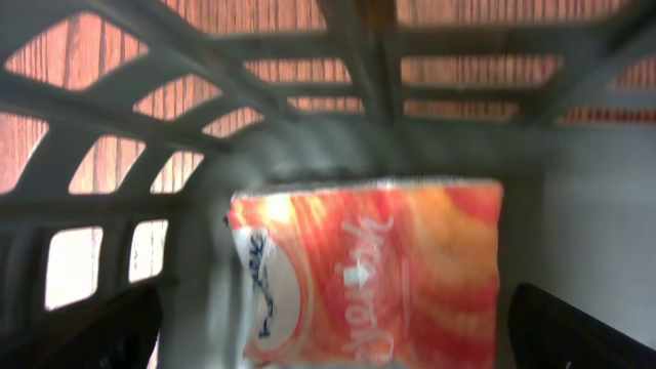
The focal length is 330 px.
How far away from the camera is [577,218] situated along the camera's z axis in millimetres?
103

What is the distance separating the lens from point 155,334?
9.3 cm

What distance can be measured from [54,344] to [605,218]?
0.14m

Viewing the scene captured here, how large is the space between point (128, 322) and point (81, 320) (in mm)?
11

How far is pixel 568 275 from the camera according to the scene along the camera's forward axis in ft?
0.34

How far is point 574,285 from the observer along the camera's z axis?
0.10 m

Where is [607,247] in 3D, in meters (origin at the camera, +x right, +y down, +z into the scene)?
(0.085, 0.019, 0.101)

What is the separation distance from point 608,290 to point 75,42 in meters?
0.24

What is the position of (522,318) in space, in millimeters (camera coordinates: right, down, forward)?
(47, 32, 80)

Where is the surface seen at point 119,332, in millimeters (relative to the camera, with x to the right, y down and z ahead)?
(-50, 35, 78)

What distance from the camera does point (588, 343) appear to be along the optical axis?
6.3 centimetres

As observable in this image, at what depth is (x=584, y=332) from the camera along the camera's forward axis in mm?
65

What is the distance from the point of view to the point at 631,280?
0.10 m

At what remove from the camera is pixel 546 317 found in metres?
0.07

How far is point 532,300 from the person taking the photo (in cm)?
8.1
